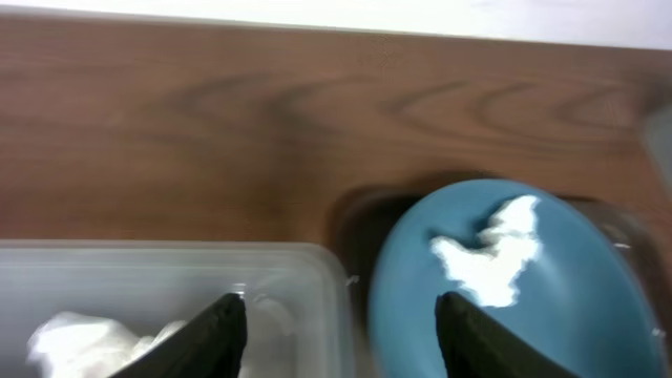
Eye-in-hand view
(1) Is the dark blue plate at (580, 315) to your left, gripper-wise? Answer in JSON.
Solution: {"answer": false}
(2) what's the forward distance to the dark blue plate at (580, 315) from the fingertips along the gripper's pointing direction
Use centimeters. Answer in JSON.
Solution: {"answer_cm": 11.8}
